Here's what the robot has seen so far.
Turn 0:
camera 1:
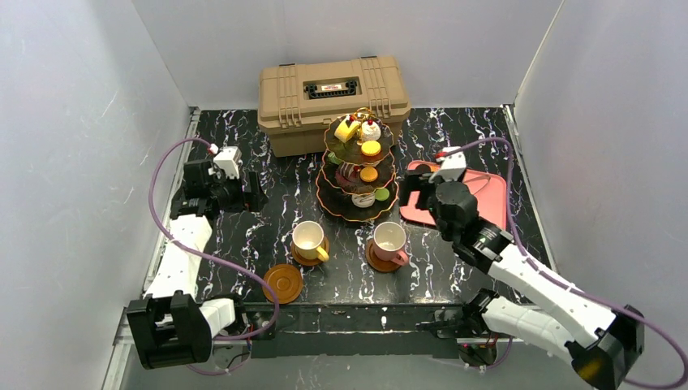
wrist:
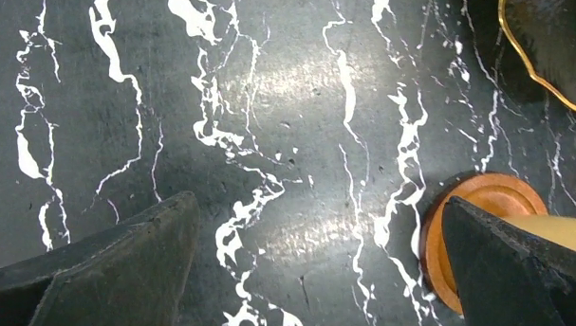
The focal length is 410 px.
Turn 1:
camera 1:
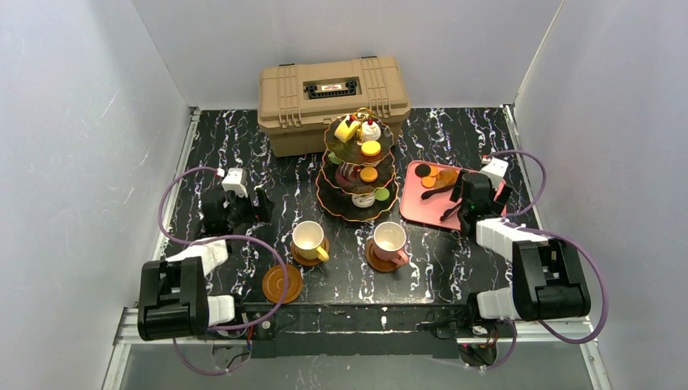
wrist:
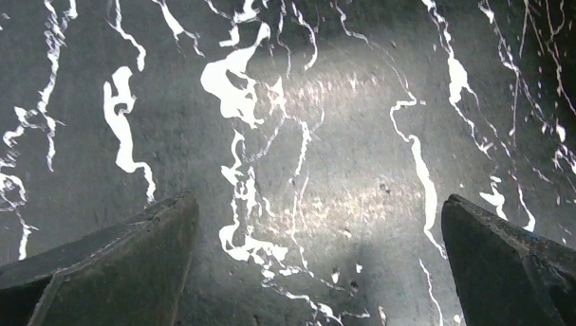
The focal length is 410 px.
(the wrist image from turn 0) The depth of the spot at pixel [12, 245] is 25.1 cm.
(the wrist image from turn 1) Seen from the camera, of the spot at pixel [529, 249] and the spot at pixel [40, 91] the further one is the spot at pixel [40, 91].
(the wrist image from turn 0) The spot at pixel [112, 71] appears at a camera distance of 25.4 cm.
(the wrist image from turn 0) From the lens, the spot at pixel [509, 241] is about 9.4 cm away.
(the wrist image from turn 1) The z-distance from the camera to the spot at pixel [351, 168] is 20.4 cm.
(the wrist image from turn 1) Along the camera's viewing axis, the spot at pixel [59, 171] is 19.1 cm out.
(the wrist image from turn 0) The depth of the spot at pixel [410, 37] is 28.4 cm.
